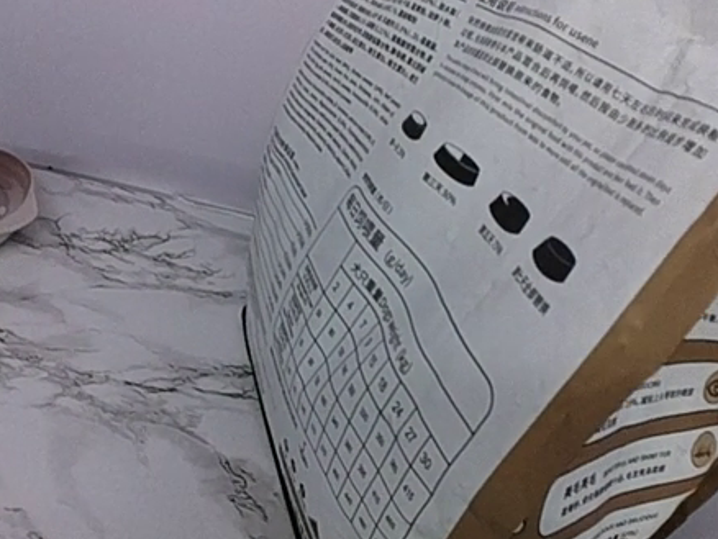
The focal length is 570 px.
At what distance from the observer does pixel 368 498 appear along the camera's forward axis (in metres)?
0.161

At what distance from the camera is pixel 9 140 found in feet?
1.620

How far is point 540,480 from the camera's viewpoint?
0.113m

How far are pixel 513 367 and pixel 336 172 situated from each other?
0.129 meters

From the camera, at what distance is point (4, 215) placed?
0.371 meters

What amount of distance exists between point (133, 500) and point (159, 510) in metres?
0.014

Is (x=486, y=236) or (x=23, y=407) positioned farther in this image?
(x=23, y=407)

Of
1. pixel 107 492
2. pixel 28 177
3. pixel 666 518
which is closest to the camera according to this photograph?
pixel 666 518

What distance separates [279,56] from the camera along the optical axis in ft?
1.498

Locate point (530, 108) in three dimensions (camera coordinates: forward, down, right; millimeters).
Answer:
(148, -45, 47)

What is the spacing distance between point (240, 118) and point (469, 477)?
0.425 meters

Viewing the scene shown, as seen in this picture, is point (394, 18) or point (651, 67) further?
point (394, 18)

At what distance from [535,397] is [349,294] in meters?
0.091

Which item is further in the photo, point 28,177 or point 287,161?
point 28,177

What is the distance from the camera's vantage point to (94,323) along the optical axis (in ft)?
1.073

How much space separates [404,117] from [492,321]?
0.095 meters

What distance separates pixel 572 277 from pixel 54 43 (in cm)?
51.4

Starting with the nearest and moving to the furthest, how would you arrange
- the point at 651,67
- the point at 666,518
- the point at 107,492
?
the point at 651,67 → the point at 666,518 → the point at 107,492

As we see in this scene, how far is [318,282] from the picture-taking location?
20.8 cm

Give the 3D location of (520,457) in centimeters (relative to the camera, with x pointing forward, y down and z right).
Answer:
(11.3, 4.0, 3.5)

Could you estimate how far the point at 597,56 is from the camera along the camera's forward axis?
0.135 metres

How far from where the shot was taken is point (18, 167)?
0.418m

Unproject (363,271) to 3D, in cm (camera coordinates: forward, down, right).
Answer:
(18.8, 0.1, 0.1)
